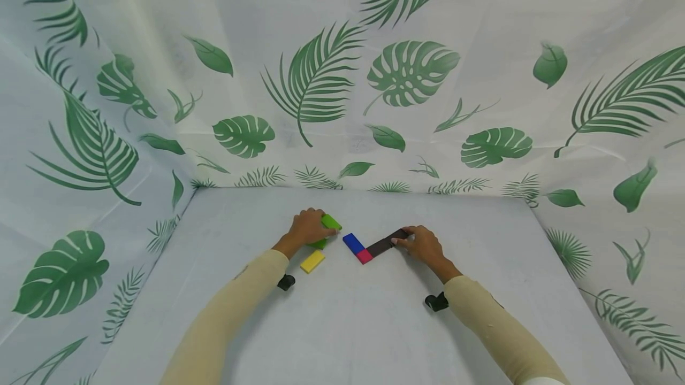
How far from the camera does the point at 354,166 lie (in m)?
0.715

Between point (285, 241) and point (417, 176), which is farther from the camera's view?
point (417, 176)

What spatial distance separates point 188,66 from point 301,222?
414 millimetres

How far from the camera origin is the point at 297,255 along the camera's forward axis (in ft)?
2.100

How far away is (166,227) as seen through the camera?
2.119 ft

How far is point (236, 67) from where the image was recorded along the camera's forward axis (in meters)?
0.494

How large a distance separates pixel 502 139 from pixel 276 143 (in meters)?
0.526

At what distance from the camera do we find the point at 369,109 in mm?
536

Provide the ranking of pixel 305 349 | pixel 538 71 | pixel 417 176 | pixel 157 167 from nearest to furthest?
pixel 538 71 → pixel 305 349 → pixel 157 167 → pixel 417 176

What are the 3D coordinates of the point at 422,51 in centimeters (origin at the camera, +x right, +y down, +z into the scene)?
(14.9, -25.9, 42.6)

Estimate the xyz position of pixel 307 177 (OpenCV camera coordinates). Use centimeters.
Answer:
(-7.2, -4.9, 75.9)

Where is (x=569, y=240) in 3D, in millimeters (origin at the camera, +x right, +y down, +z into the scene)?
(589, 132, 642)

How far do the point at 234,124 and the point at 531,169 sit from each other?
753 mm

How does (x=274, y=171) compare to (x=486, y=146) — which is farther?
(x=274, y=171)

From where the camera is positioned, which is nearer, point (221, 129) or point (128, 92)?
point (128, 92)

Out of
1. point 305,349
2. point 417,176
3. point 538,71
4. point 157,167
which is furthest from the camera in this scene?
point 417,176

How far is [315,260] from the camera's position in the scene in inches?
24.99

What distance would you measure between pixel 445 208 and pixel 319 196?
37.8 cm

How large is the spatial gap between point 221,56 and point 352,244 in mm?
530

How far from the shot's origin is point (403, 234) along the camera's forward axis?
0.680 meters

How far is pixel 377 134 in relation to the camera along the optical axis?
59.1 cm

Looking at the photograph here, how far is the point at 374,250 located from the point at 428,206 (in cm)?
23.7

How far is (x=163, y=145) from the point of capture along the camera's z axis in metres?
0.571
